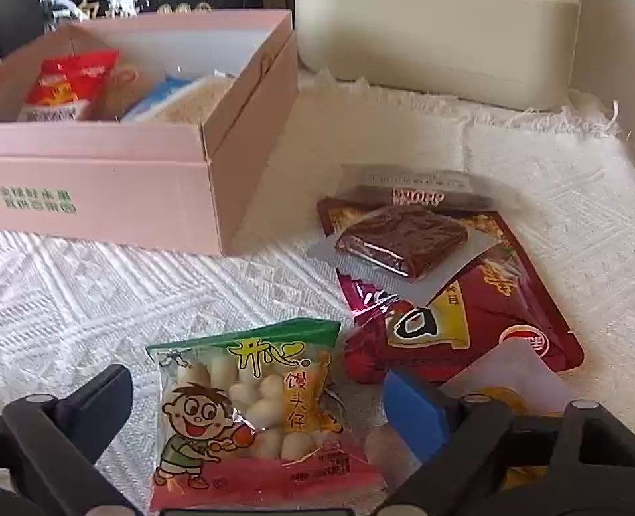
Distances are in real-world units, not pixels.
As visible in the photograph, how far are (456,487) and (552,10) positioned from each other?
361 millimetres

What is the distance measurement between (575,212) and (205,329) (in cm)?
21.6

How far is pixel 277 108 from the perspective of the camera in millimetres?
300

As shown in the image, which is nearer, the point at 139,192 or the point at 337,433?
the point at 337,433

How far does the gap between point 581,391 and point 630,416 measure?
2.5 centimetres

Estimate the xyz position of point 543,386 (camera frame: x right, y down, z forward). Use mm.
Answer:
(84, 46, 164)

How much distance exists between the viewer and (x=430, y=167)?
0.29 meters

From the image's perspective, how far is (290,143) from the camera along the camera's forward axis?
1.001 ft

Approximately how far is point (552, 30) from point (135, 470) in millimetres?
382

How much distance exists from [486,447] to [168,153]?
163 mm

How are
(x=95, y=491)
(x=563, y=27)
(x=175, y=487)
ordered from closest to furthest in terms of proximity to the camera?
1. (x=95, y=491)
2. (x=175, y=487)
3. (x=563, y=27)

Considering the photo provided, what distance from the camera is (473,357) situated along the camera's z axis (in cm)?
17.1

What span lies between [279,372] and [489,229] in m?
0.14

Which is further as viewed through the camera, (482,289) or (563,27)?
(563,27)

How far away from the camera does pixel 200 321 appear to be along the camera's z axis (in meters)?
0.20

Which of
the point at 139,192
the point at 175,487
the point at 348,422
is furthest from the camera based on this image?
the point at 139,192

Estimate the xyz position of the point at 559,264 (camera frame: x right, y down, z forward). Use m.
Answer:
(0.123, 0.003, 0.228)

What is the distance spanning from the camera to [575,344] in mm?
176

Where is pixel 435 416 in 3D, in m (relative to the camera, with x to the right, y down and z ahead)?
(0.025, 0.033, 0.098)

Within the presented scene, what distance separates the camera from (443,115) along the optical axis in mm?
344

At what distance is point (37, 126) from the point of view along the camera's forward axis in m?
0.19

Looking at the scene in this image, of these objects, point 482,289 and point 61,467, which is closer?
point 61,467

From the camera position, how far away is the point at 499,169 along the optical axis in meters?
0.29
